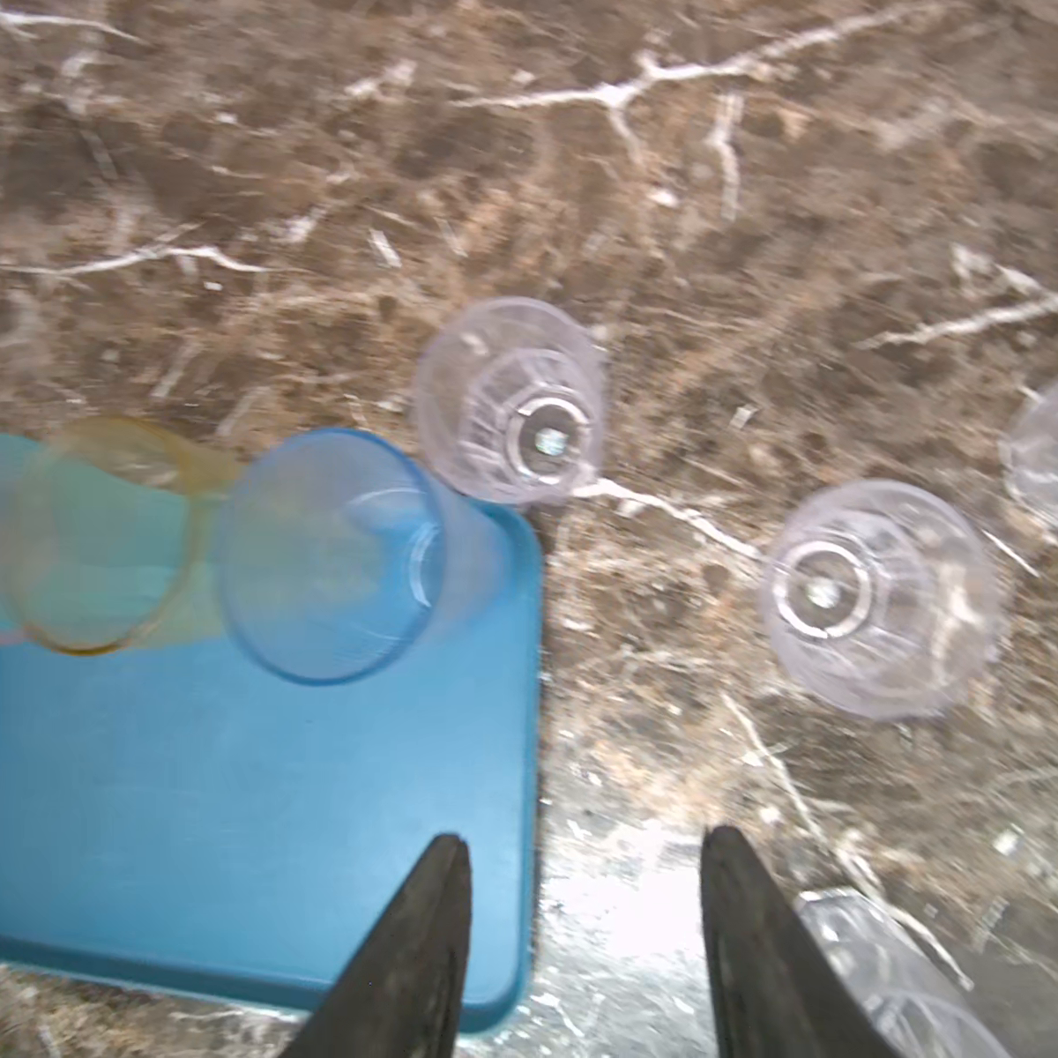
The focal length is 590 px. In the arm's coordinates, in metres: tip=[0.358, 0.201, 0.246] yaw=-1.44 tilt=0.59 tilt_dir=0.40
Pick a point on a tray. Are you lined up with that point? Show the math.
Tray: at (196, 813)
Where the gripper would land: (656, 666)
Offset right in the image ≈ -0.274 m
Offset up in the image ≈ -0.084 m
Image right, in the arm's axes = (cos(yaw), sin(yaw)) = (cos(-1.44), sin(-1.44)) = (0.130, -0.991)
Image up, in the arm's axes = (-sin(yaw), cos(yaw)) = (0.991, 0.130)
Move = offset right × image right + offset up × image up = -0.274 × (0.130, -0.991) + (-0.084) × (0.991, 0.130) = (-0.119, 0.261) m
Target = tip + move = (0.358, 0.201) + (-0.119, 0.261) = (0.239, 0.462) m
Distance to move = √((-0.119)² + 0.261²) = 0.287 m
Lined up (within 0.02 m)? 0.287 ≥ 0.02, so no
